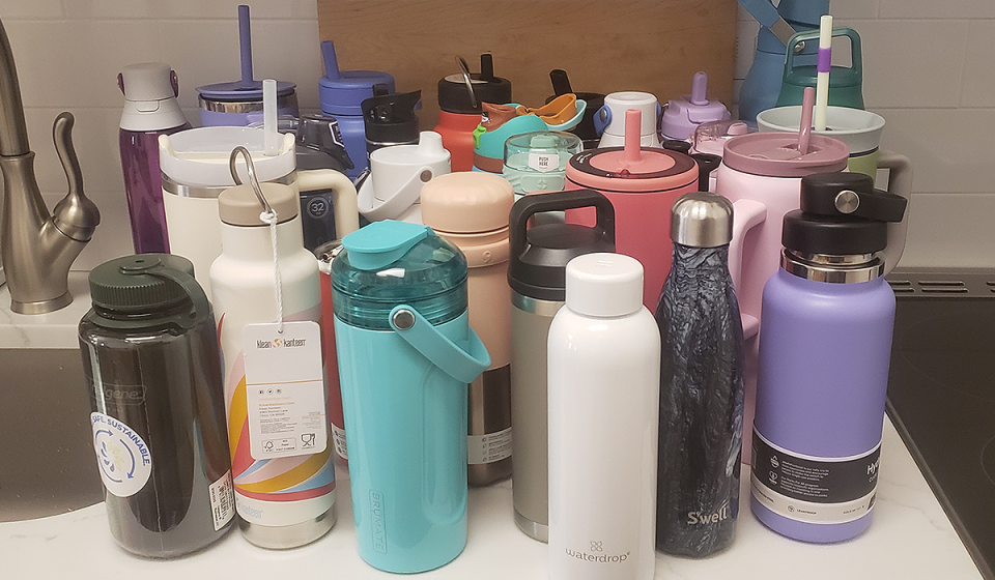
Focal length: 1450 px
The estimated width of the teal bottle with handle at (406, 392) is 0.100 metres.
Taking its longest dimension, the teal bottle with handle at (406, 392) measures about 0.240 metres.
Edge to edge, the purple hydro flask bottle at (825, 363) spans 0.090 metres.
